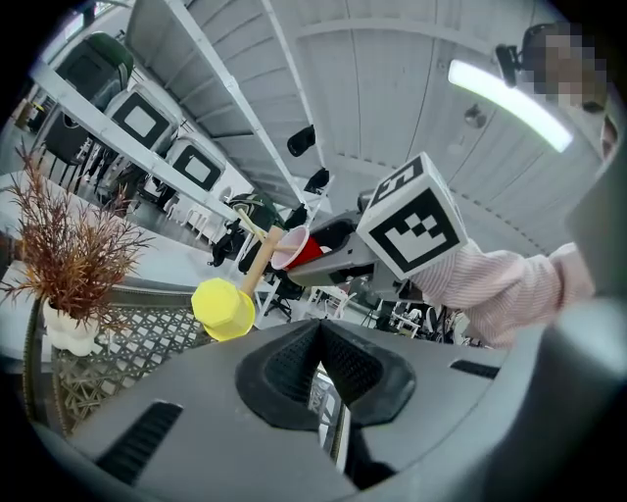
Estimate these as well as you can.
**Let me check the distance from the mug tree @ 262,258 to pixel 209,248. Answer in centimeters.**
377.6

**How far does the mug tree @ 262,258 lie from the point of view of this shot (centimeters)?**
21.4

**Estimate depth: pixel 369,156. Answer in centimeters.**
207.9

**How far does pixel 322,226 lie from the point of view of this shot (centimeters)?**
22.4

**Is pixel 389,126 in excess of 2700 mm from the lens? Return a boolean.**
false

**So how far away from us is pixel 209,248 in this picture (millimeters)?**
3059

